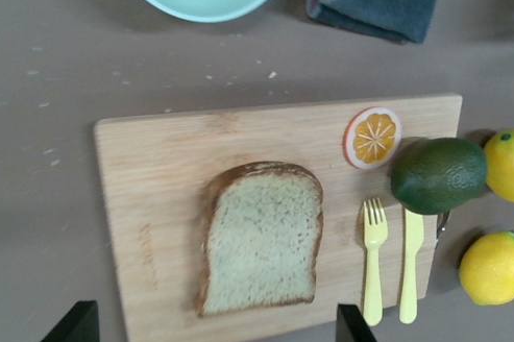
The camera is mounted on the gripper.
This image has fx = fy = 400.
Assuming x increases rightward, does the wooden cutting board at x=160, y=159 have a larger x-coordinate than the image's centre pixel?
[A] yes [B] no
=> [B]
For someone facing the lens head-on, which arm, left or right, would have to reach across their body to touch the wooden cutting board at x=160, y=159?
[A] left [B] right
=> [A]
